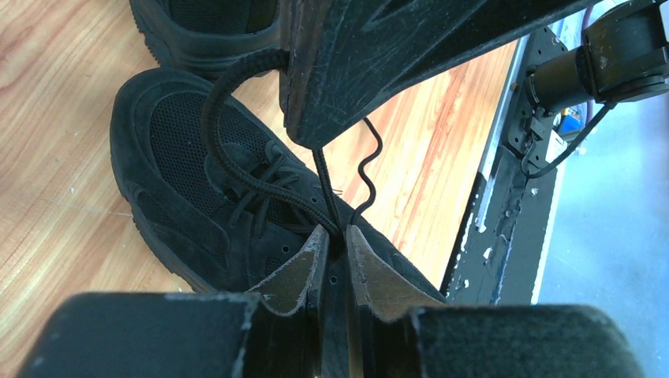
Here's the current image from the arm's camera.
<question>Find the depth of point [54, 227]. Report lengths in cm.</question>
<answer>20.1</answer>
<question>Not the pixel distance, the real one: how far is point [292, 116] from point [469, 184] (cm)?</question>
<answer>32.0</answer>
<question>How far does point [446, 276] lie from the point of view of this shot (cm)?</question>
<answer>33.6</answer>
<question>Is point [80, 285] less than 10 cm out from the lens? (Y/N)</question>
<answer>N</answer>
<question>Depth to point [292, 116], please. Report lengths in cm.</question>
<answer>8.0</answer>
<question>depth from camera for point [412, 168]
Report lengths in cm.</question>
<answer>33.0</answer>
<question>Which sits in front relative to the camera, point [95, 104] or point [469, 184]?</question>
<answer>point [95, 104]</answer>
